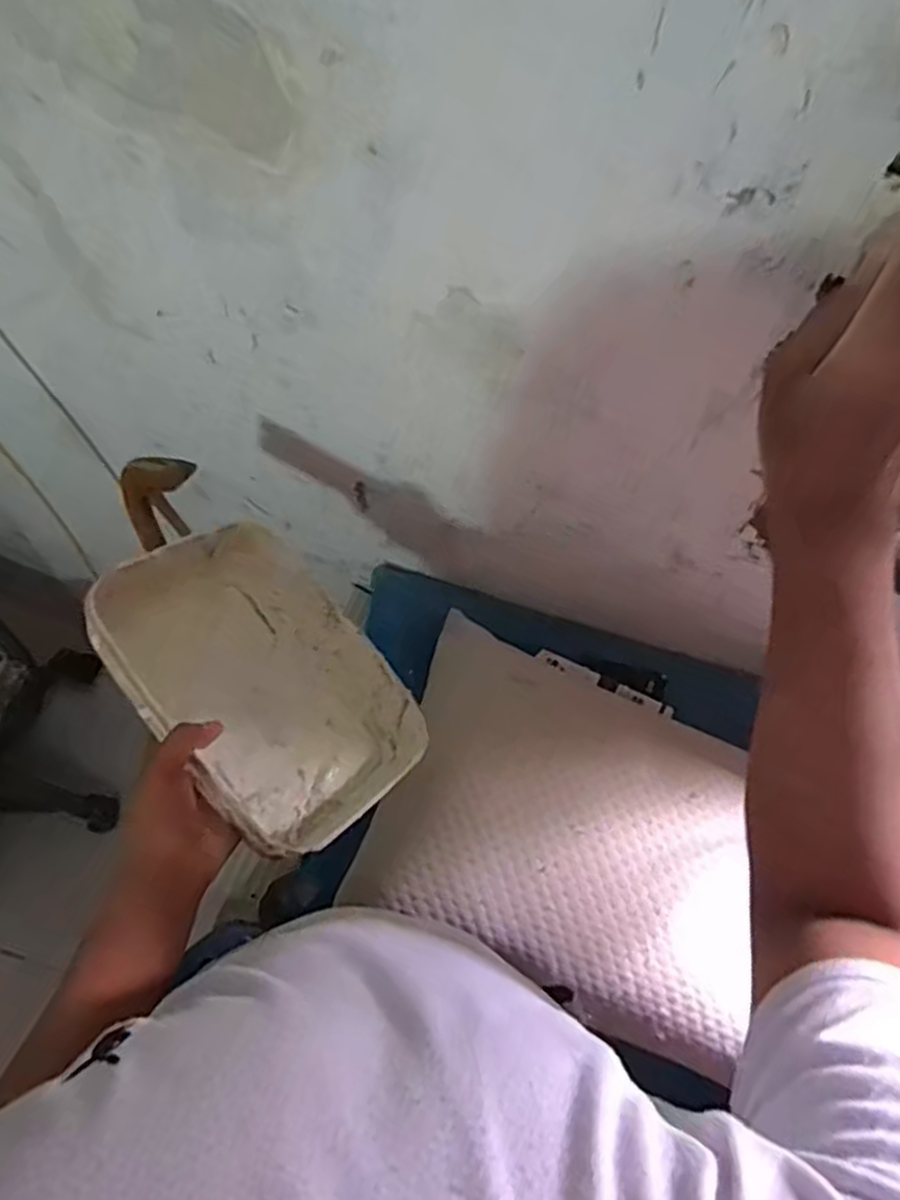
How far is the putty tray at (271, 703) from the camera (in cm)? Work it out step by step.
Edge pixels: (146, 552), (364, 815)
Actual size ≈ 29.1 cm
Size in the image = √((364 − 146)² + (815 − 552)²) = 342 px
Focal length ≈ 740 px
Depth = focal length × actual size ÷ size in the image = 740 × 29.1 ÷ 342 = 63.0 cm
